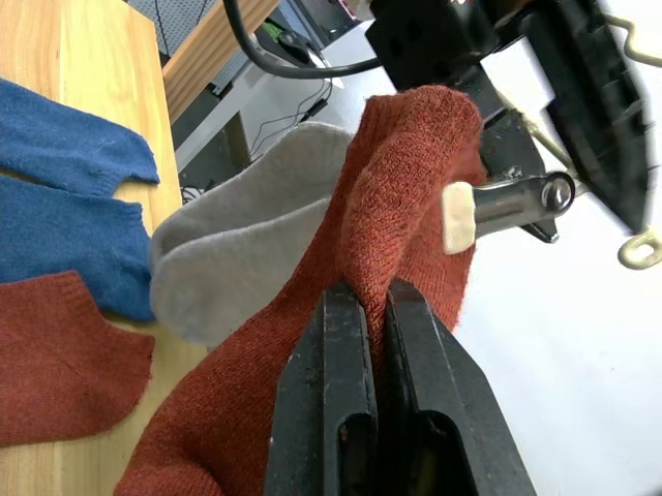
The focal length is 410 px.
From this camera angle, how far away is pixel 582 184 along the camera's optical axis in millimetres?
133

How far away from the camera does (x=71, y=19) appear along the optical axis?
14.50 inches

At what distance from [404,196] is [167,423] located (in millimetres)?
80

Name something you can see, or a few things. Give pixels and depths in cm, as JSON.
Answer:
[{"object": "red sock", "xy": [404, 195], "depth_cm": 9.1}]

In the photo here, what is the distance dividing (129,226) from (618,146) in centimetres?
29.5

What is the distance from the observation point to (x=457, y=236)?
0.122m

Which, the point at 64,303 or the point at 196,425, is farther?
the point at 64,303

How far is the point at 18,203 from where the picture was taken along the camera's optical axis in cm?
24.4

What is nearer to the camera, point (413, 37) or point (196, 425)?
point (196, 425)

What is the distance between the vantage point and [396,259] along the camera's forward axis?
90 mm

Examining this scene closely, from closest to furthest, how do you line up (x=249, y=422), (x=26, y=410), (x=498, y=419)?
1. (x=498, y=419)
2. (x=249, y=422)
3. (x=26, y=410)

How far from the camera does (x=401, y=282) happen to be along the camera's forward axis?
0.296 ft

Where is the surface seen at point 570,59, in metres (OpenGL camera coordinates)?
(0.072, 0.056, -0.120)

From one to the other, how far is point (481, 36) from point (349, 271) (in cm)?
9.1

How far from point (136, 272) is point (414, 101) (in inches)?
9.89

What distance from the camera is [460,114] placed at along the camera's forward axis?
98mm

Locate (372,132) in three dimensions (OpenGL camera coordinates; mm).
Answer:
(11, 31, -109)

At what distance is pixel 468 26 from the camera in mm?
124
